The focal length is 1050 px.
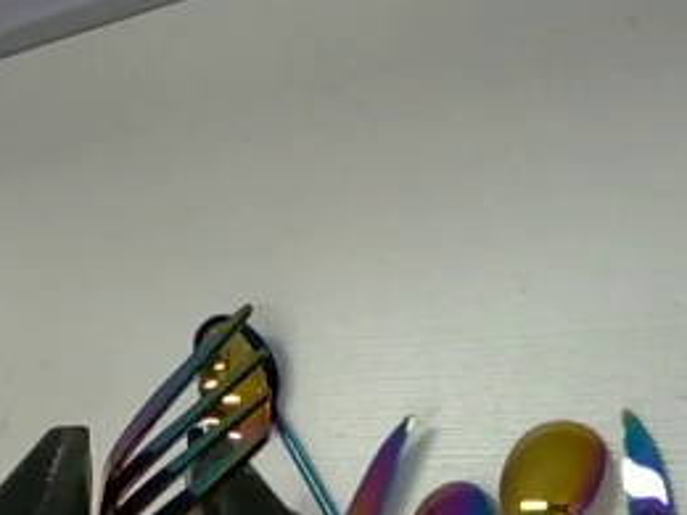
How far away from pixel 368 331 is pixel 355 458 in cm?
6.2

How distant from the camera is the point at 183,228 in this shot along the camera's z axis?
60.4 cm

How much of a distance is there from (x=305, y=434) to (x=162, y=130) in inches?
9.06

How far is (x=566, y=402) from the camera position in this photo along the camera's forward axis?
1.500 feet

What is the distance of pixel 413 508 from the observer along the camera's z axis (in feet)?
1.551

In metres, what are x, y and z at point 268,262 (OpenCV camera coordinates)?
(-0.041, 0.003, 0.564)

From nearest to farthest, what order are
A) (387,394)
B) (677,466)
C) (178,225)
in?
1. (677,466)
2. (387,394)
3. (178,225)

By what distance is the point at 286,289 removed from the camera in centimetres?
55.1

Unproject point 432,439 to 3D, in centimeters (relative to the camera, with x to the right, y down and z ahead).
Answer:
(3.8, 8.2, 48.1)

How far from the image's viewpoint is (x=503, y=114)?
523 millimetres

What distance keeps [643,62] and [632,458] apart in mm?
177

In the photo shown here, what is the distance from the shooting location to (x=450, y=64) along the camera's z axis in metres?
0.549

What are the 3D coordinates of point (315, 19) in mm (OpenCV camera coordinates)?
(-17, -135, 609)

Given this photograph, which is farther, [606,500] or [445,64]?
[445,64]

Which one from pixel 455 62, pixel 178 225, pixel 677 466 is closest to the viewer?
pixel 677 466

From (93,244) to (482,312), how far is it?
264mm

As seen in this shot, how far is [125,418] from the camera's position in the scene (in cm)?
57.6

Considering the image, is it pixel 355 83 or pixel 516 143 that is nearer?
pixel 516 143

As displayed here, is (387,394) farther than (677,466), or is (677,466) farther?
(387,394)

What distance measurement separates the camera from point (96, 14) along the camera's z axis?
0.727 m

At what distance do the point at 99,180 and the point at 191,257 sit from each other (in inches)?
4.13

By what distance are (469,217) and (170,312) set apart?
0.178 meters

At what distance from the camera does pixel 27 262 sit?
0.665 m
